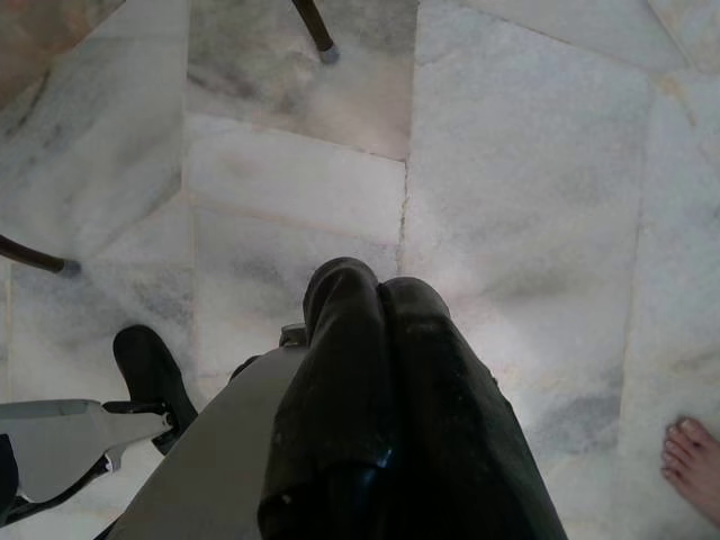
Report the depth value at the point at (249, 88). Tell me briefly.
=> The distance from the camera to the point at (249, 88) is 61 cm.
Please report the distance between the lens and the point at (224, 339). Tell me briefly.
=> Relative to the camera, the point at (224, 339) sits at a depth of 63 cm.
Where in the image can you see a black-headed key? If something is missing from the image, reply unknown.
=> unknown
